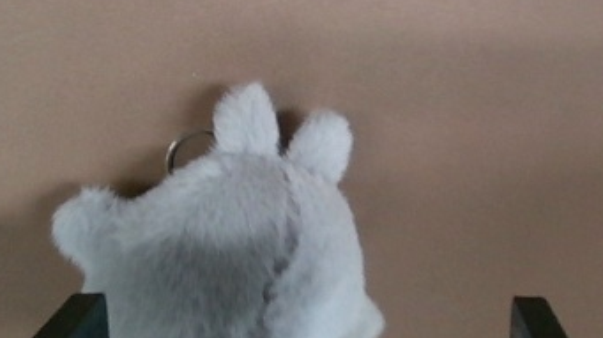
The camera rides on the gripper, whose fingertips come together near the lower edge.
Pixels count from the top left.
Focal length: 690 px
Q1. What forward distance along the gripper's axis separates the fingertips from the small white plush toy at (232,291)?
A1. Around 0.033 meters

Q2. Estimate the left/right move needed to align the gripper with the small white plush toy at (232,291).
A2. 0.024 meters to the left

